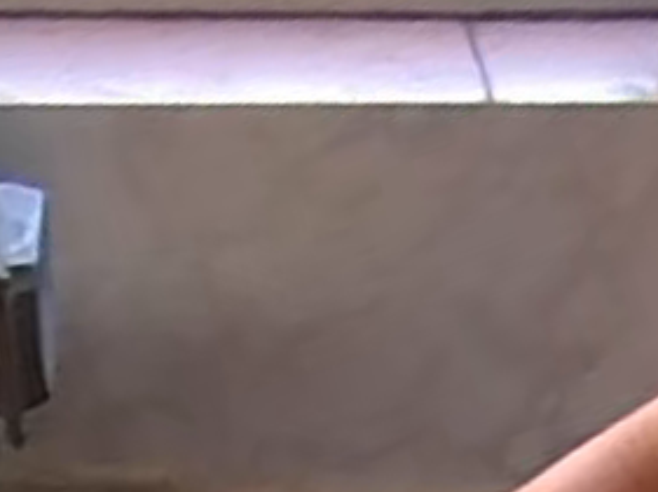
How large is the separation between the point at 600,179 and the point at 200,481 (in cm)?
35.1

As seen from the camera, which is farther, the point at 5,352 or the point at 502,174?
the point at 502,174

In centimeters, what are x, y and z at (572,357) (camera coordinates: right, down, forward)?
(16.1, 7.4, 107.5)

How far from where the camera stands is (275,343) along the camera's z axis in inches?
41.86

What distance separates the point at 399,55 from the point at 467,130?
80 millimetres

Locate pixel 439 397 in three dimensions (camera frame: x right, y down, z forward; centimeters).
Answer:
(7.5, 10.3, 110.0)

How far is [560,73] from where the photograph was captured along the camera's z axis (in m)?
1.033

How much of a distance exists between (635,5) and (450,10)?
0.119 m

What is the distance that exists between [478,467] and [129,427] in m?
0.246

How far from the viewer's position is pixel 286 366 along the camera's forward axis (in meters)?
1.075

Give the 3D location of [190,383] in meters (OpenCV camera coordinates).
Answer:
(-0.093, 0.093, 1.079)

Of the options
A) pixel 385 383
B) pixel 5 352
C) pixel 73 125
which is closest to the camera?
pixel 5 352

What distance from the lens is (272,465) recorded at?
1.116 m

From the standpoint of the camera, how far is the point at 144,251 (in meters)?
1.006

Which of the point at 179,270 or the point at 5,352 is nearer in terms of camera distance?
the point at 5,352

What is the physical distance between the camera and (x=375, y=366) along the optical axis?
1.082 metres

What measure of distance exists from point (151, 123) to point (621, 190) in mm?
297

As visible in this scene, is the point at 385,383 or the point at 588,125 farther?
the point at 385,383

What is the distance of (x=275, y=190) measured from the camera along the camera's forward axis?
99.3cm

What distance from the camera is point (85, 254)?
1.005 metres

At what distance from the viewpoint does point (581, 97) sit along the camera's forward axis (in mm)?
1024

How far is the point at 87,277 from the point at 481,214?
0.253m

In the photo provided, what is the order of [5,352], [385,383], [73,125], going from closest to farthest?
[5,352] < [73,125] < [385,383]
